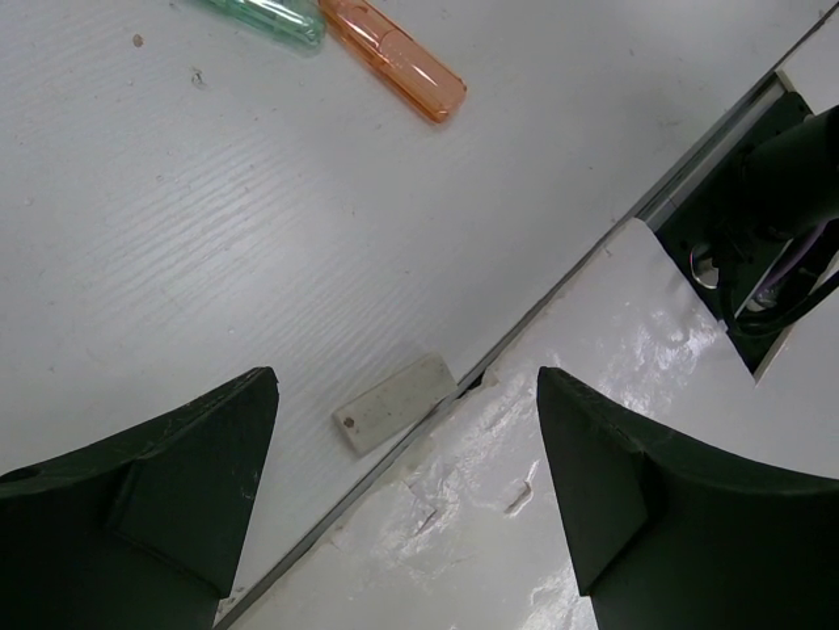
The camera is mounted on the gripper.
Q1. If the box drawn around the green highlighter located at (298, 20) is expanded until it covers the orange highlighter located at (433, 88) too, which vertical edge of the box stays where it was, the left or right one?
A1. left

Q2. Turning the picture a quarter turn clockwise, is the orange highlighter located at (433, 88) then above or below the green highlighter located at (298, 20)?
A2. below

